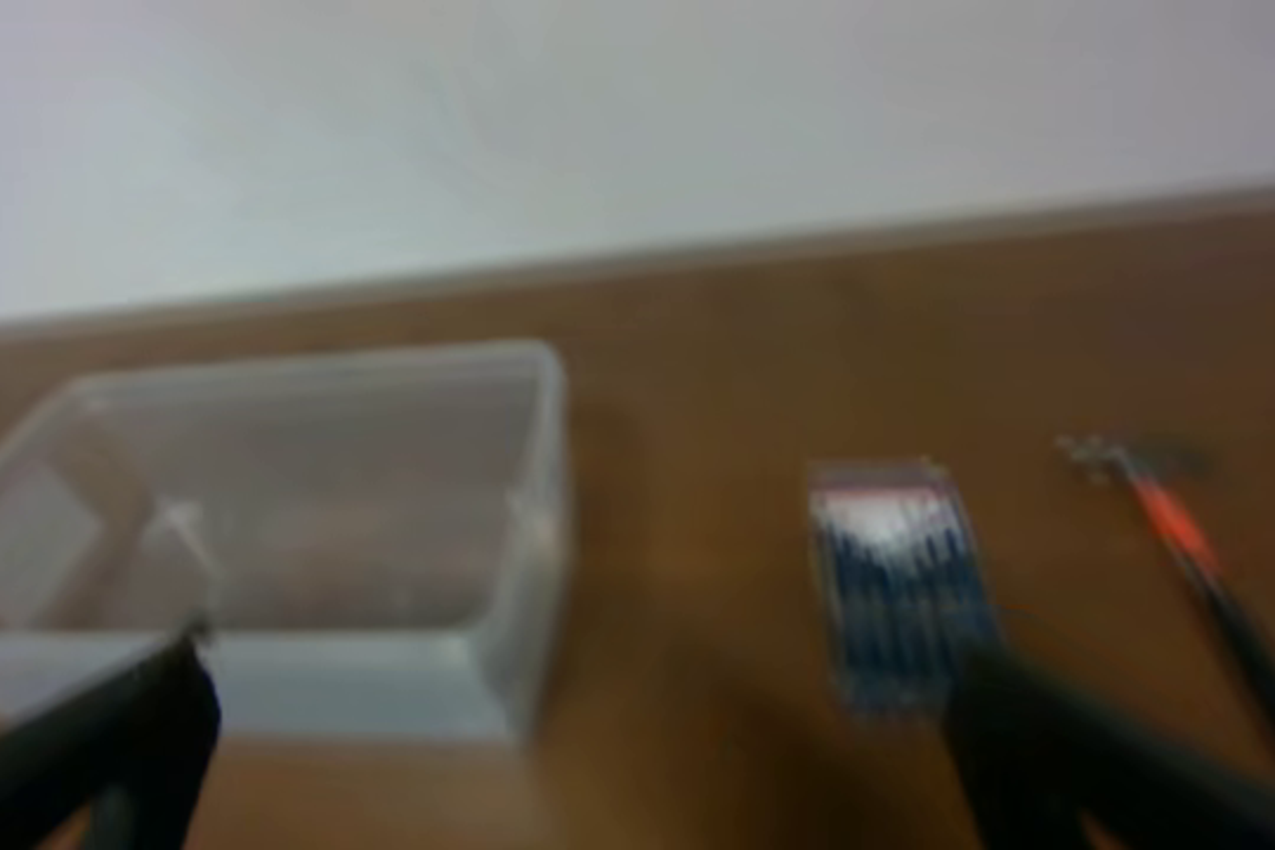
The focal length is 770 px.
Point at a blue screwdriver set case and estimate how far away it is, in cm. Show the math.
Position in the image: (905, 579)
Edge pixels: (826, 599), (978, 566)
Apparent size = √((978 − 826)² + (599 − 566)²) = 156 px
Physical size ≈ 7.5 cm
Depth = focal length × physical size ÷ apparent size = 770 × 7.5 ÷ 156 = 37.0 cm
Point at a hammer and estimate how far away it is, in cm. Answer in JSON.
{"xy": [1195, 556], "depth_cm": 35.0}
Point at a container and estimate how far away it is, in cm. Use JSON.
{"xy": [275, 532], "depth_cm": 47.1}
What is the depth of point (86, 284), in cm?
75.1
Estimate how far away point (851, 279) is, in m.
0.58
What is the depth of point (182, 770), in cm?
9.1
